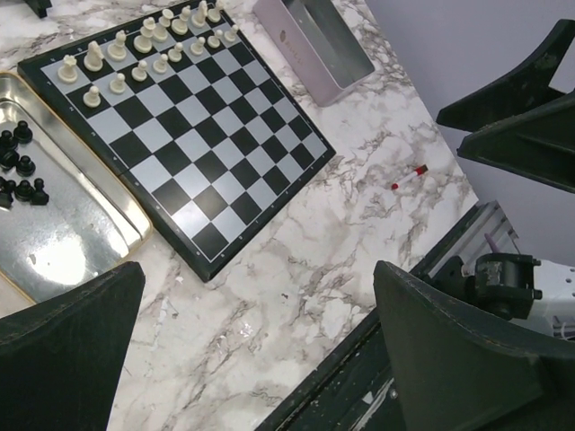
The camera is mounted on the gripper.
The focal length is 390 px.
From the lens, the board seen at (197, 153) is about 446 millimeters away.
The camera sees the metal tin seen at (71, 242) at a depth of 357 millimeters.
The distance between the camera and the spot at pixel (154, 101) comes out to 435 millimeters.
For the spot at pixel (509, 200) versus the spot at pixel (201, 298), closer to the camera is the spot at pixel (201, 298).
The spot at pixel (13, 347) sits 72 millimeters from the camera.
